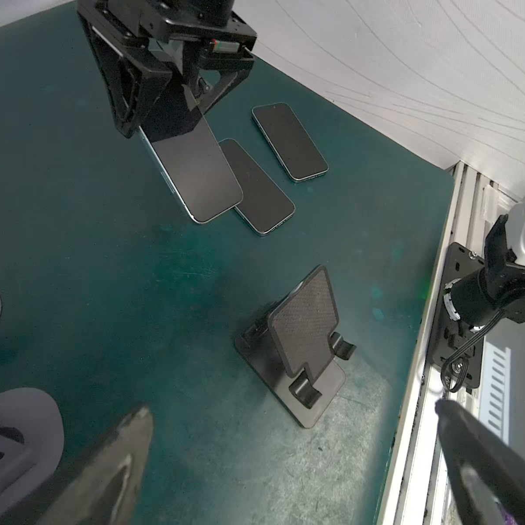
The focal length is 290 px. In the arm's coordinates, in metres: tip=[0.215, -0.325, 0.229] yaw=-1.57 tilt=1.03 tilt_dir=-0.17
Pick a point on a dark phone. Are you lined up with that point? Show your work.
Dark phone: pixel (300, 157)
Spot straight below the gripper: (231, 434)
Gap right in the image ~ 0.068 m
Gap up in the image ~ 0.347 m
Image right, in the arm's axes = (cos(yaw), sin(yaw)) = (cos(-1.57), sin(-1.57)) = (0.001, -1.000)
Image up, in the arm's axes = (-sin(yaw), cos(yaw)) = (1.000, 0.001)
Move = gap right * image right + gap up * image up = 0.068 * (0.001, -1.000) + 0.347 * (1.000, 0.001) = (0.347, -0.068) m
New position = tip + move = (0.215, -0.325) + (0.347, -0.068) = (0.562, -0.393) m
Distance to move = sqrt(0.347**2 + (-0.068)**2) = 0.354 m
Lined up (within 0.02 m)? 0.354 >= 0.02, so no
